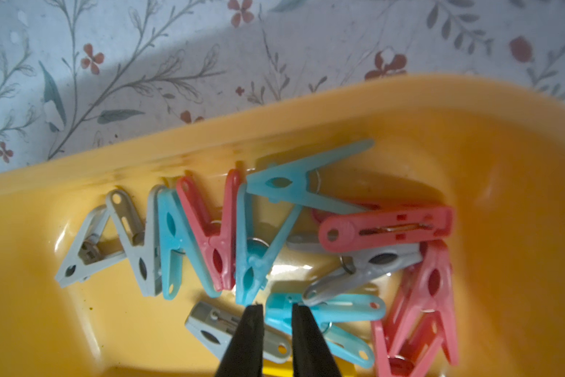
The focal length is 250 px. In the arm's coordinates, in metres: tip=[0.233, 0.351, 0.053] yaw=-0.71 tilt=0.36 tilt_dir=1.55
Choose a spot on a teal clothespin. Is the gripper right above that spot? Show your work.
Teal clothespin: pixel (338, 306)
Where the gripper would land: (293, 273)
Gap right in the picture ~ 0.023 m
Gap up in the picture ~ -0.009 m
Picture right, in the arm's axes = (cos(yaw), sin(yaw)) = (cos(-0.71), sin(-0.71)) = (0.758, -0.652)
Picture up, in the arm's axes = (-sin(yaw), cos(yaw)) = (0.652, 0.758)
Move = gap right * picture right + gap up * picture up = 0.023 * (0.758, -0.652) + (-0.009) * (0.652, 0.758) = (0.012, -0.022) m
Target = tip + move = (0.233, 0.351) + (0.012, -0.022) = (0.245, 0.329) m
Length of the move = sqrt(0.012**2 + (-0.022)**2) = 0.025 m
Lined up (within 0.02 m)? 0.025 >= 0.02, so no
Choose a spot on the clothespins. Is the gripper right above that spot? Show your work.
Clothespins: pixel (255, 255)
Where the gripper would land: (293, 273)
Gap right in the picture ~ -0.017 m
Gap up in the picture ~ 0.012 m
Picture right, in the arm's axes = (cos(yaw), sin(yaw)) = (cos(-0.71), sin(-0.71)) = (0.758, -0.652)
Picture up, in the arm's axes = (-sin(yaw), cos(yaw)) = (0.652, 0.758)
Move = gap right * picture right + gap up * picture up = -0.017 * (0.758, -0.652) + 0.012 * (0.652, 0.758) = (-0.005, 0.020) m
Target = tip + move = (0.233, 0.351) + (-0.005, 0.020) = (0.228, 0.371) m
Length of the move = sqrt((-0.005)**2 + 0.020**2) = 0.021 m
Lined up (within 0.02 m)? 0.021 >= 0.02, so no
